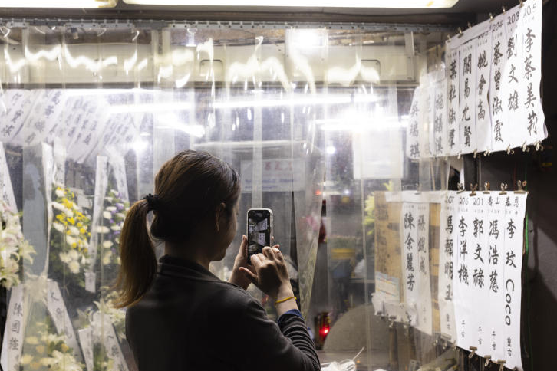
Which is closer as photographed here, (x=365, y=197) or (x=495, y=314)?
(x=495, y=314)

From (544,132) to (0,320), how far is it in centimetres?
345

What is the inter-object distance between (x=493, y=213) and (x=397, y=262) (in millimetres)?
768

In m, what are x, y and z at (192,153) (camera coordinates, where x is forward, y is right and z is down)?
(1.57, -0.27, -0.10)

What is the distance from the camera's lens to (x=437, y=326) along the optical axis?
3378mm

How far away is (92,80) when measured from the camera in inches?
132

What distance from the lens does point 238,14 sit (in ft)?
11.2

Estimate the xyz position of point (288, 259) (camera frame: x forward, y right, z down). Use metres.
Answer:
(3.38, 0.07, 0.51)

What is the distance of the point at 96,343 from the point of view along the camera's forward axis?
325 centimetres

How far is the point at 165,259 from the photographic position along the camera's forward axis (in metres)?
1.57

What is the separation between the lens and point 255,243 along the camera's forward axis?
2099 millimetres

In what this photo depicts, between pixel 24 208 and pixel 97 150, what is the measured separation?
608 mm

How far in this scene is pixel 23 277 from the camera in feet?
10.6

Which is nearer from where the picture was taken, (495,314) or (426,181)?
(495,314)

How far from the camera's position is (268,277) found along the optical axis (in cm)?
175

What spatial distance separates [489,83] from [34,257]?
3.07 m

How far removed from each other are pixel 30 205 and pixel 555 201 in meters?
3.50

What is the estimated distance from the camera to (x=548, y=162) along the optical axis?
11.0 ft

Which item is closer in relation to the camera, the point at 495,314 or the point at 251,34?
the point at 495,314

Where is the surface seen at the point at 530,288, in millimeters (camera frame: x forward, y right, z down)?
(3395, 1706, 701)

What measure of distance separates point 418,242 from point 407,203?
11.0 inches
